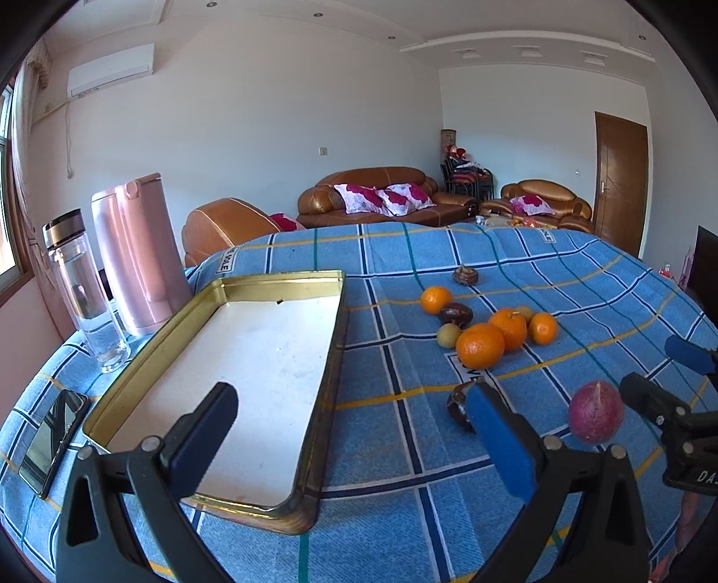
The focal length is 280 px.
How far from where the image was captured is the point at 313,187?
2677mm

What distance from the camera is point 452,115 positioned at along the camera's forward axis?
11.620ft

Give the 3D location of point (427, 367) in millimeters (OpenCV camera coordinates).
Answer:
(72, 57, 248)

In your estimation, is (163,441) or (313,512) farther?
(313,512)

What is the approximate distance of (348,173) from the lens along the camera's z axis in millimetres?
2723

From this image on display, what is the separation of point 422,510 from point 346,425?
0.090m

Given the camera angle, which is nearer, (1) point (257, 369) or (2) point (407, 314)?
(1) point (257, 369)

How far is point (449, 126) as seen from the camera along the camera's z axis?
366.9 centimetres

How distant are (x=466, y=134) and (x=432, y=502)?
484.0cm

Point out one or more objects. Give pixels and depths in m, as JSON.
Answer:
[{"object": "dark chestnut-like fruit", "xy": [457, 406], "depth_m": 0.183}, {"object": "worktop", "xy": [404, 448], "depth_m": 0.176}, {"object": "empty gold tin tray", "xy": [332, 358], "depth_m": 0.210}]

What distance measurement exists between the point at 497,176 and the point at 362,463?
4531 millimetres

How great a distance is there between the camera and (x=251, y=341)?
0.297 m

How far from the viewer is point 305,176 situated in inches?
102.98

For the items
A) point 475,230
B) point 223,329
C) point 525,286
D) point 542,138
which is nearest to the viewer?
point 223,329

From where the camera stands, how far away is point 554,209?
260.3 cm

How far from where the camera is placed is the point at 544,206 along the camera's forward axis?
8.502ft

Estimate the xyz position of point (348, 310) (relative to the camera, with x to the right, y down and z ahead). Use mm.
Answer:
(-3, 5, 345)

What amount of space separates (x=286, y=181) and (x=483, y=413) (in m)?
2.824
